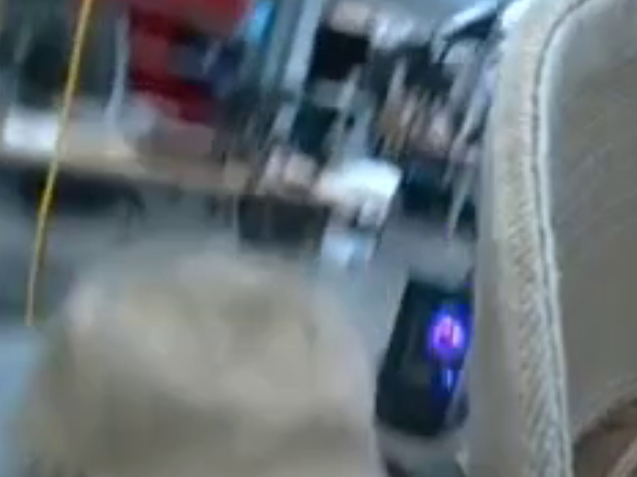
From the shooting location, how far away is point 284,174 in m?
3.09

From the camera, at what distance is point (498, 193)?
0.295 ft

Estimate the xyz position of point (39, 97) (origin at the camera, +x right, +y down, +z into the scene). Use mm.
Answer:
(-892, -446, 3005)

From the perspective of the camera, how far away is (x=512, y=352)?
0.08 metres

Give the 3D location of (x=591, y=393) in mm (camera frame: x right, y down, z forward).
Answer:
(47, 27, 147)

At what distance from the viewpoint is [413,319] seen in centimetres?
271.8

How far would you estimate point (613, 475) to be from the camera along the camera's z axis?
14.5 centimetres

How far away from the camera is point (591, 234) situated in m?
0.14

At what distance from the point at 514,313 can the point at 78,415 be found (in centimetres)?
33.8

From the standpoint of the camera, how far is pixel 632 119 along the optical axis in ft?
0.43

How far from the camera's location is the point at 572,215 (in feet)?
0.43

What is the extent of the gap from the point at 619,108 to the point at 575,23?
0.02 meters

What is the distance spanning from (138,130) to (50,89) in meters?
0.35

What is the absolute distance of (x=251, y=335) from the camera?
1.279ft

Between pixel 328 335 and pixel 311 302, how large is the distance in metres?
0.02

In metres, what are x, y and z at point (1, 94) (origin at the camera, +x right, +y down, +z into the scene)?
(-0.966, -0.432, 2.864)
